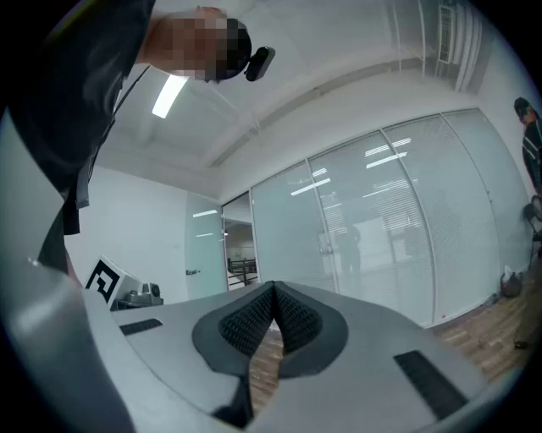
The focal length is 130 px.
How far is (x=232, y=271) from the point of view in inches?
87.20

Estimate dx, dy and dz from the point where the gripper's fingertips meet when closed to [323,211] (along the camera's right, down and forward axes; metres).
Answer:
(0.593, -0.105, 1.305)

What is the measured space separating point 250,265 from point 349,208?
1680mm

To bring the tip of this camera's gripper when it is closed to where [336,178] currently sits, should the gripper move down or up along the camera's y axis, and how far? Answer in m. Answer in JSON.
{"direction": "up", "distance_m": 0.506}

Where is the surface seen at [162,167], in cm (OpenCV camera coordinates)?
(-207.2, -92.6, 186.2)

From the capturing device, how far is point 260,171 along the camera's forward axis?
2113 millimetres

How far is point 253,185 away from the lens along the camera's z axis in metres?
2.138

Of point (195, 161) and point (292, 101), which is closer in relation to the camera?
point (292, 101)

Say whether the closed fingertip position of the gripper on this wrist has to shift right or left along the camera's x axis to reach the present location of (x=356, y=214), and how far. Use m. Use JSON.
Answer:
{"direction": "right", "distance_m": 0.879}

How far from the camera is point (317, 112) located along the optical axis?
166.1cm

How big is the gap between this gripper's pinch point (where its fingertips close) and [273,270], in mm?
1680

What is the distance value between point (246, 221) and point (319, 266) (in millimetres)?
1406

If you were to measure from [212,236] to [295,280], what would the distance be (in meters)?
1.617

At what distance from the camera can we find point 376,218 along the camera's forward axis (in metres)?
1.078

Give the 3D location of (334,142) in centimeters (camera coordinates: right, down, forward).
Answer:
(80.2, -97.4, 145.2)

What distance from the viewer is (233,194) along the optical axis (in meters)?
2.418

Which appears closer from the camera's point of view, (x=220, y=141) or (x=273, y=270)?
(x=273, y=270)

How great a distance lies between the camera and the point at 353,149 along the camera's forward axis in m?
1.302

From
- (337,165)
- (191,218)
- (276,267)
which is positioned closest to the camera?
(337,165)

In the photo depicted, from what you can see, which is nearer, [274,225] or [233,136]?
[274,225]

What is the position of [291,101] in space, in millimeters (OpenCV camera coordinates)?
(328, -2027, 1780)

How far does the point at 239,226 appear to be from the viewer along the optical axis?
2281 mm

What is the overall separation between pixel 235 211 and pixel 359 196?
2.017m

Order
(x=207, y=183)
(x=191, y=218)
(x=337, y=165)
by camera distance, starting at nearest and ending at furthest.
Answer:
(x=337, y=165), (x=191, y=218), (x=207, y=183)

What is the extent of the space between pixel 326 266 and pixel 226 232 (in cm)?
189.5

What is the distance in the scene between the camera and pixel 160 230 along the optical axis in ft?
4.880

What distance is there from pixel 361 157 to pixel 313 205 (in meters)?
0.807
